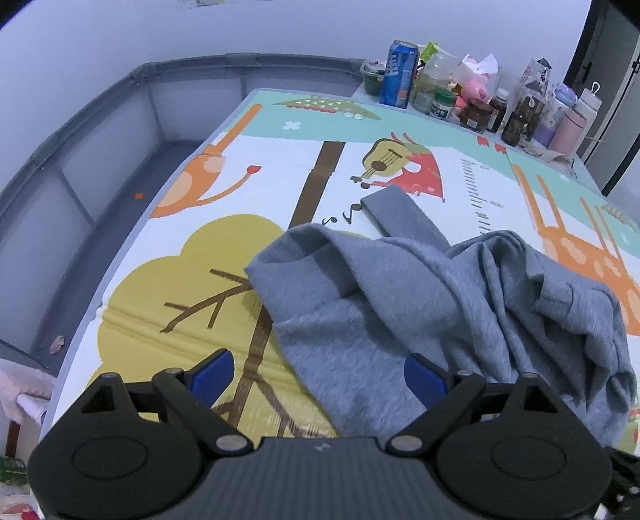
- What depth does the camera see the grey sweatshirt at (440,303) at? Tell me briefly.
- Along the camera's viewing axis, the grey sweatshirt at (440,303) is 0.207 meters out.
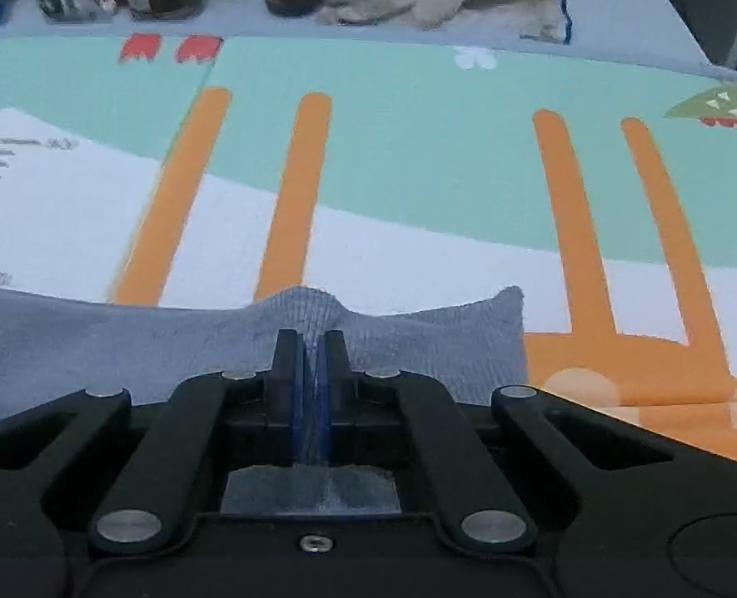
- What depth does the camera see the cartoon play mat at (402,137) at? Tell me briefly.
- Along the camera's viewing axis, the cartoon play mat at (402,137) is 0.368 meters out.
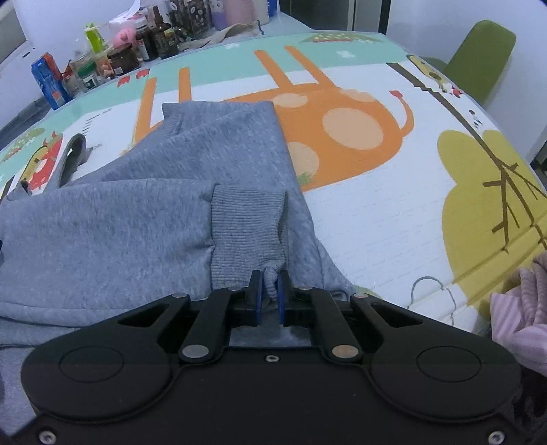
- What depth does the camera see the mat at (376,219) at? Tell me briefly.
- Along the camera's viewing axis, the mat at (376,219) is 0.212 meters out.
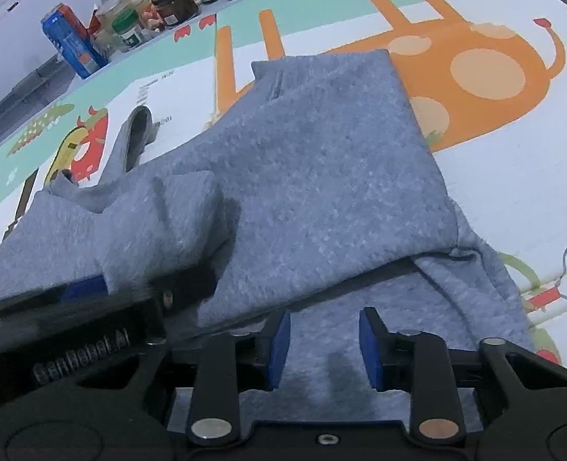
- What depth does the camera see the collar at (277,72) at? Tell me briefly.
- Along the camera's viewing axis, the collar at (277,72) is 0.367 meters out.
